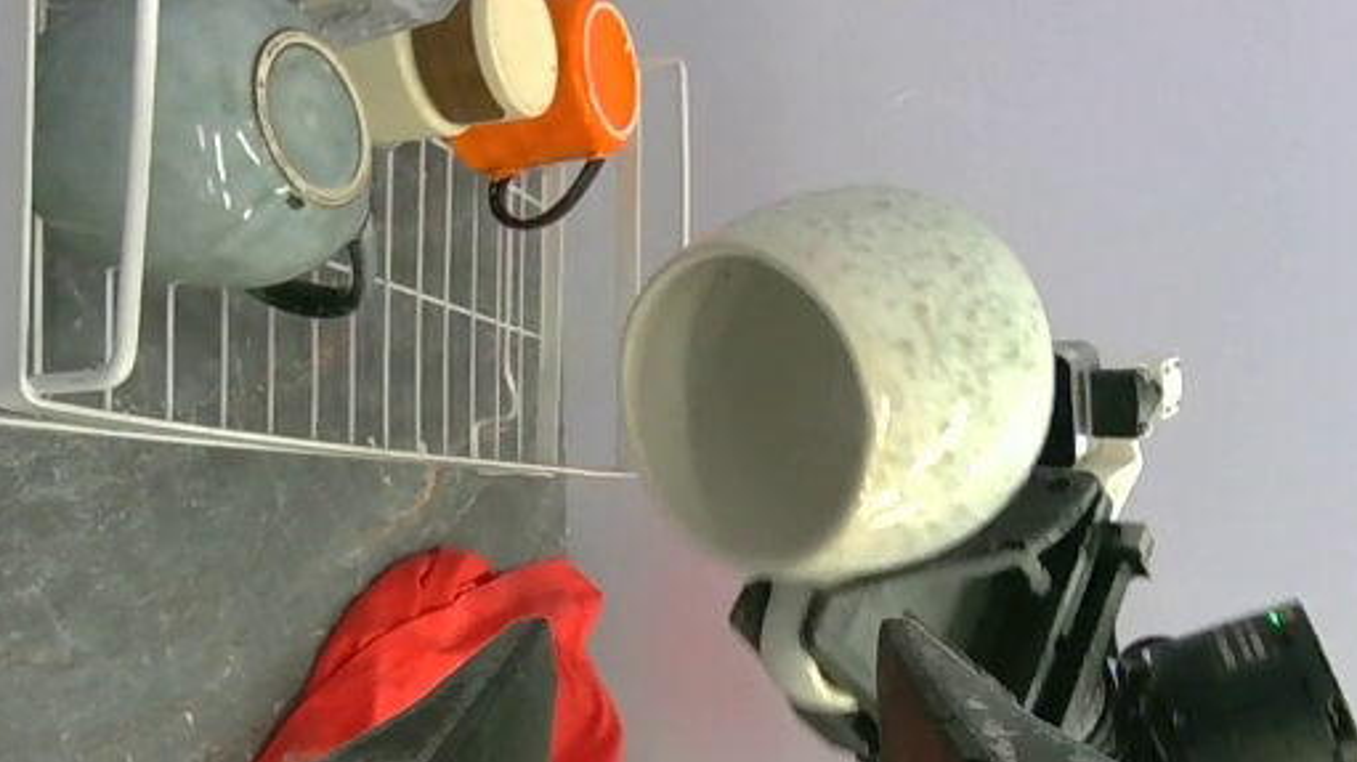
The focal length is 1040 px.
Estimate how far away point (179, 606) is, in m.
0.439
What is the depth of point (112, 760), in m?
0.407
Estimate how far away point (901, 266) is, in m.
0.217
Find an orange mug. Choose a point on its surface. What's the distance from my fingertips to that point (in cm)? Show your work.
Where the fingertips would meet: pixel (711, 639), depth ≈ 14.9 cm
Orange mug: pixel (590, 120), depth ≈ 53.0 cm
Ahead = object depth - fingertip depth = 53.0 - 14.9 = 38.1 cm
Right of the fingertips ≈ -6.8 cm
Down from the fingertips ≈ -21.7 cm
Straight-line distance = sqrt(ahead^2 + right^2 + down^2) = sqrt(38.1^2 + (-6.8)^2 + (-21.7)^2) = 44.4 cm
